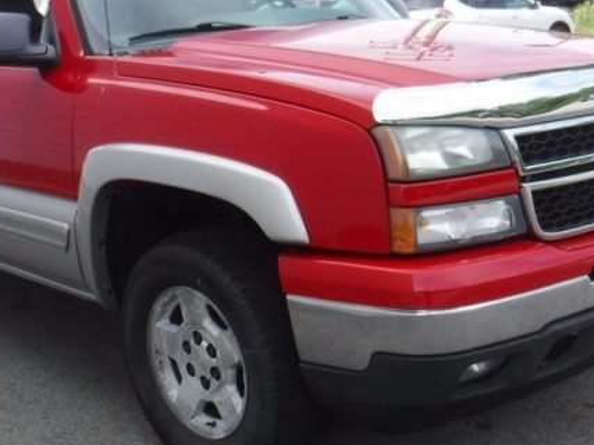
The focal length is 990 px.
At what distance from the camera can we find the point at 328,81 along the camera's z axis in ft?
9.17

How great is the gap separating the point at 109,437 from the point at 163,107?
1.30m

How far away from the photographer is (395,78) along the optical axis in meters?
2.77

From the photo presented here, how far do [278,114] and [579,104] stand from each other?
2.80ft

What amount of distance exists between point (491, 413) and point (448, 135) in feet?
4.81

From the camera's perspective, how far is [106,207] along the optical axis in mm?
3398

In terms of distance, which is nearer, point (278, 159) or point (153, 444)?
point (278, 159)

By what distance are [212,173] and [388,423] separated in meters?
0.87

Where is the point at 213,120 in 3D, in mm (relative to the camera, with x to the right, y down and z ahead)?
(-248, -303, 2920)

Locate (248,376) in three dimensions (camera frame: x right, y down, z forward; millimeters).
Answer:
(-145, 453, 2950)

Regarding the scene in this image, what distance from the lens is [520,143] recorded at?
2.71 meters

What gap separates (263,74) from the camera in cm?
290

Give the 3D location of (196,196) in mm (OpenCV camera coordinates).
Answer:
(-327, -84, 3222)

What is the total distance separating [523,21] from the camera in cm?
1782

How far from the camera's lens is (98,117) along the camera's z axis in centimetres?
332

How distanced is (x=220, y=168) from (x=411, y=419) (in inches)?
34.8

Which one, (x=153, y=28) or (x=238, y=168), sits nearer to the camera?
(x=238, y=168)

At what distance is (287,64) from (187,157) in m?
0.42

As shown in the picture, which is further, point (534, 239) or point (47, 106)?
point (47, 106)

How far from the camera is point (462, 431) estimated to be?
357 centimetres

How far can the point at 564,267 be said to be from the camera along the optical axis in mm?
2694
